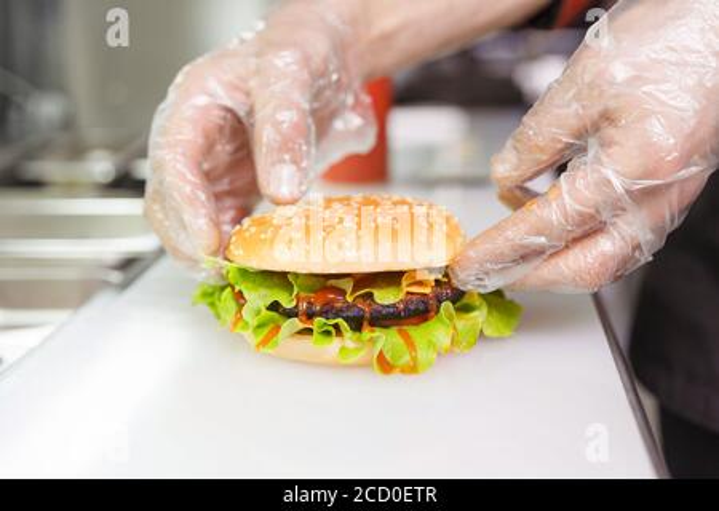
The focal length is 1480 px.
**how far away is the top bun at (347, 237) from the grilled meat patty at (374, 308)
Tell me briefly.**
I get 3.7 centimeters.

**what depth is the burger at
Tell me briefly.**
70.4 centimeters, roughly.

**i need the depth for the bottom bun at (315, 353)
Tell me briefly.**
70.5 centimeters or so.

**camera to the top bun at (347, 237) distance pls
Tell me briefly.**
About 69.5 centimeters from the camera.

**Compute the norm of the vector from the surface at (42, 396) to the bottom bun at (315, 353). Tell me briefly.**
Best guess: 12.9 centimeters.

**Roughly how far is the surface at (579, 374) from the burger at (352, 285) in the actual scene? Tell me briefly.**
It comes to 11.5 centimeters.

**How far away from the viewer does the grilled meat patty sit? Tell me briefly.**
I'd say 70.0 centimeters.

